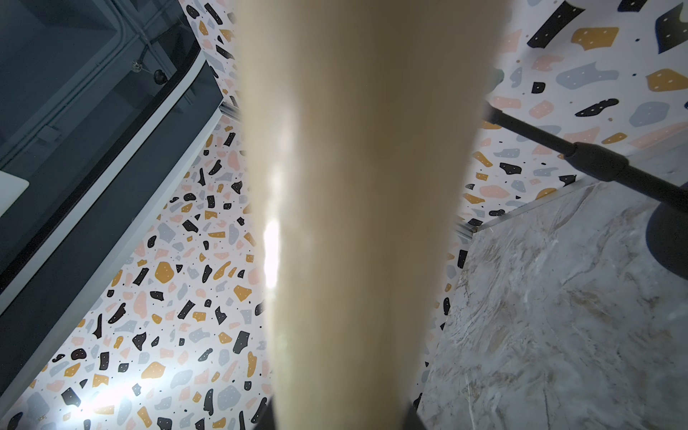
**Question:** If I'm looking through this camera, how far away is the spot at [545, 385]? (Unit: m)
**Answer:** The camera sees the spot at [545, 385] at a depth of 0.321 metres.

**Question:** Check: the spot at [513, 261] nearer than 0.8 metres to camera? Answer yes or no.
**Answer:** Yes

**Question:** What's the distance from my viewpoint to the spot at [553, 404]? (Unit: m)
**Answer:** The range from the camera to the spot at [553, 404] is 0.300 metres.

